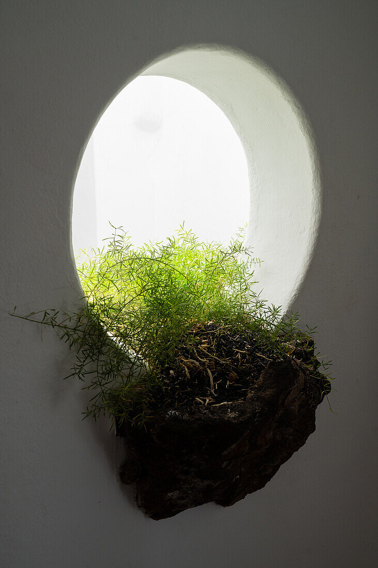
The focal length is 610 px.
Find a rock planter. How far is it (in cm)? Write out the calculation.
Pixel: (220, 442)
Edge pixels: (135, 487), (323, 390)
Apparent span = √((323 − 135)² + (487 − 390)²) = 212 px
Physical span ≈ 36.0 cm
Depth = focal length × physical span ÷ apparent span = 610 × 36.0 ÷ 212 = 103.6 cm
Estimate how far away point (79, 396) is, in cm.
101.7
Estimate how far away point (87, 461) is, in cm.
103.8
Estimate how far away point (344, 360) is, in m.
1.364
